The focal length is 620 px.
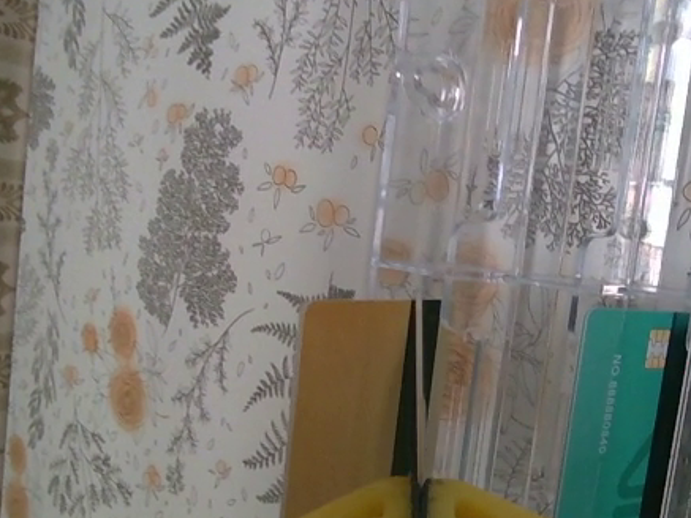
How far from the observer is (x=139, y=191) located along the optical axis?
1.295 ft

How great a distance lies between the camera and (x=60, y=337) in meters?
0.45

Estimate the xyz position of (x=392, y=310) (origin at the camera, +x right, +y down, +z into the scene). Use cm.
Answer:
(0.9, 1.0, 11.7)

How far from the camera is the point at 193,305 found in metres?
0.36

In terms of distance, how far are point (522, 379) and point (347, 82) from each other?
0.516 ft

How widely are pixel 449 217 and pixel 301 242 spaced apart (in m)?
0.09

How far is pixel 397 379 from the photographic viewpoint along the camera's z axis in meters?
0.11

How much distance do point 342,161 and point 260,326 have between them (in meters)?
0.10

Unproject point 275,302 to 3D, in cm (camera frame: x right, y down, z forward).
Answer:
(-3.5, 2.3, 31.9)

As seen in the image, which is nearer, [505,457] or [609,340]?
[609,340]

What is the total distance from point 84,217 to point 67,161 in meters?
0.04

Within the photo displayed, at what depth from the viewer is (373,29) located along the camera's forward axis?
0.28m

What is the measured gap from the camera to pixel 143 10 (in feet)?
1.29

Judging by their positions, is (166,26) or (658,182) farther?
(166,26)

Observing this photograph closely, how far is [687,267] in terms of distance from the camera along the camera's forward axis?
0.646 feet

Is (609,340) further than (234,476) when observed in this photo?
No

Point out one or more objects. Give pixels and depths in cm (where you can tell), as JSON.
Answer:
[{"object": "teal-green plastic card", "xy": [615, 428], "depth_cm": 16.0}, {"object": "clear plastic compartment tray", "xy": [607, 97]}, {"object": "thin tan rectangular plastic card", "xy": [402, 381]}]

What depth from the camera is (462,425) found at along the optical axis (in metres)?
0.25
